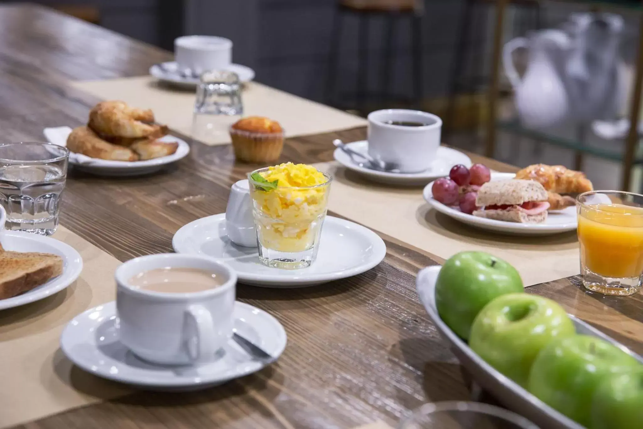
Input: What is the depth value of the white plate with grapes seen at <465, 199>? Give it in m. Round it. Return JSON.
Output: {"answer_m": 1.3}
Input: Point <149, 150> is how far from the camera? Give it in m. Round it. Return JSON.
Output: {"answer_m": 1.5}
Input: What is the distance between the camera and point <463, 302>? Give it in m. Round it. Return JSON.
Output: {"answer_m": 1.0}
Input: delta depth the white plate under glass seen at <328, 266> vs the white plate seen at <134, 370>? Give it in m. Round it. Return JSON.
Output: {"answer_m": 0.2}
